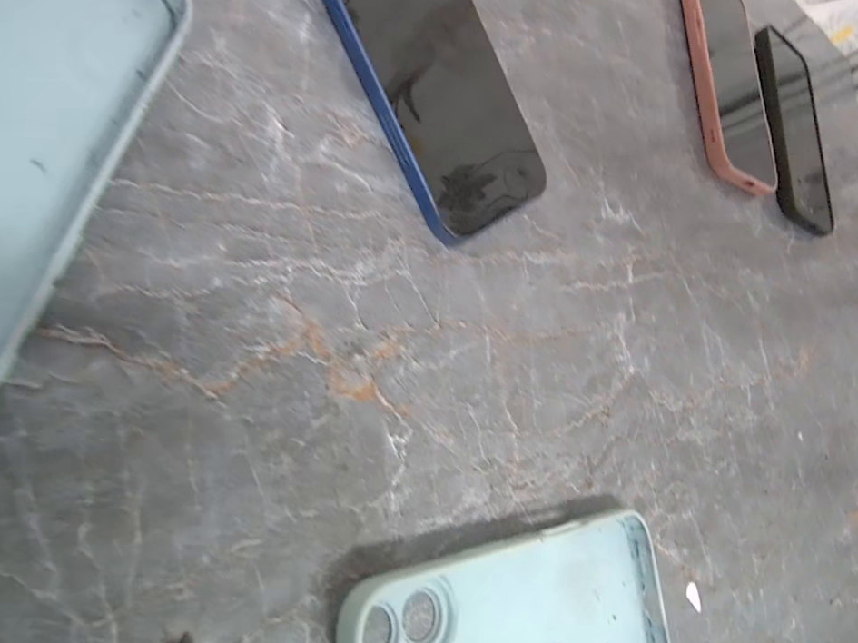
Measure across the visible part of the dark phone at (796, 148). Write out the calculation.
True size ~ 15.5 cm
Opposite edges: (778, 33), (809, 229)
Size in pixels = sqrt((809 - 778)**2 + (229 - 33)**2) = 198 px
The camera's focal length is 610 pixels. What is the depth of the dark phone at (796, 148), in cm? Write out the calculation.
Distance from the camera = focal length * true size / size in pixels = 610 * 15.5 / 198 = 47.8 cm
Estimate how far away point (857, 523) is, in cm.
39.5
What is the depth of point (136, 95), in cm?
17.0
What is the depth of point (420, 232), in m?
0.22
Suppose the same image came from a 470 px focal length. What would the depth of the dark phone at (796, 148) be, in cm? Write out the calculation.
Distance from the camera = focal length * true size / size in pixels = 470 * 15.5 / 198 = 36.8 cm
